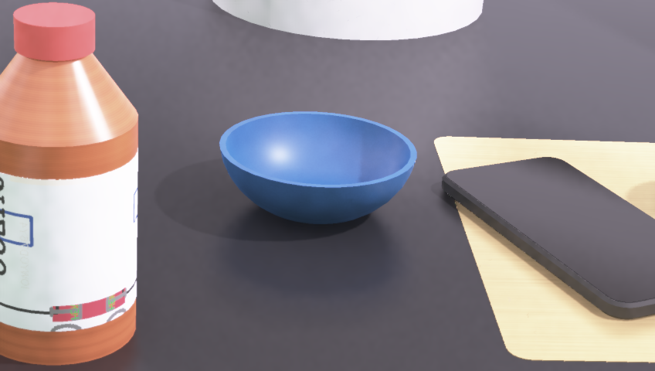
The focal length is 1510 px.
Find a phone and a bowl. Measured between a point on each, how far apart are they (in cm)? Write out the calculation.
Phone: pixel (567, 228), depth ≈ 71.6 cm
Bowl: pixel (317, 161), depth ≈ 76.9 cm
Difference in the image plane ≈ 12.3 cm
Depth difference = 76.9 - 71.6 = 5.3 cm
Total distance = √(difference in the image plane² + depth difference²) = √(12.3² + 5.3²) = 13.4 cm
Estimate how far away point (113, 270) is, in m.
0.59
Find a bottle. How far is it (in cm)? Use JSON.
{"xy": [65, 194], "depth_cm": 56.2}
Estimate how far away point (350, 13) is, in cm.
97.7
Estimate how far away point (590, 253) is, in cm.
69.3
